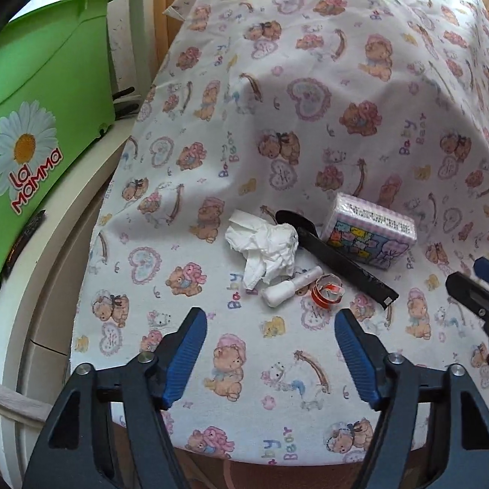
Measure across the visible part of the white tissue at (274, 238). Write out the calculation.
Actual size: about 5.0 cm
Endpoints: (239, 251), (296, 231)
Apparent size = sqrt((296 - 239)^2 + (251 - 231)^2) = 60 px
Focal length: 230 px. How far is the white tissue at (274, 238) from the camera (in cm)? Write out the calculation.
Depth = focal length * actual size / apparent size = 230 * 5.0 / 60 = 19.2 cm
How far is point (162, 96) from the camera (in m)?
0.204
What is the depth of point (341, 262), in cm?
18.2
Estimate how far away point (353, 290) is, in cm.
18.6
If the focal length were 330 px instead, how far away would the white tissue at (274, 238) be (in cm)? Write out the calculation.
Depth = focal length * actual size / apparent size = 330 * 5.0 / 60 = 27.5 cm
